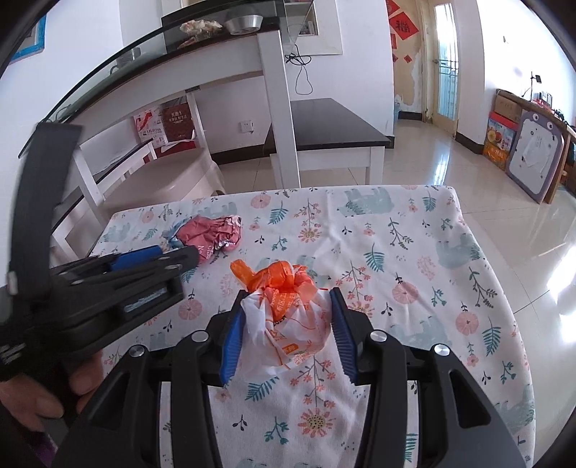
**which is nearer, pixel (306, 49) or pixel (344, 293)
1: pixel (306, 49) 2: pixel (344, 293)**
2

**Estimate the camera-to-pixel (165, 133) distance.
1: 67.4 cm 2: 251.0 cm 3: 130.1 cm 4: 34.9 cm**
3

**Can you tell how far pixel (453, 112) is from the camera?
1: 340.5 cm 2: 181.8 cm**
2

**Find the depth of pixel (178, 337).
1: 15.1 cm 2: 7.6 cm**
1

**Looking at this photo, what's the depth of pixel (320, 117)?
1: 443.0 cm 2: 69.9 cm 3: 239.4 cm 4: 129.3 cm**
2

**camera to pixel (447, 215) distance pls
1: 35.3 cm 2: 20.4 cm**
2

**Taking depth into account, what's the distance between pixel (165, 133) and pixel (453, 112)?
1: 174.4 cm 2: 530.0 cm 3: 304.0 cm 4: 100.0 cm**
3

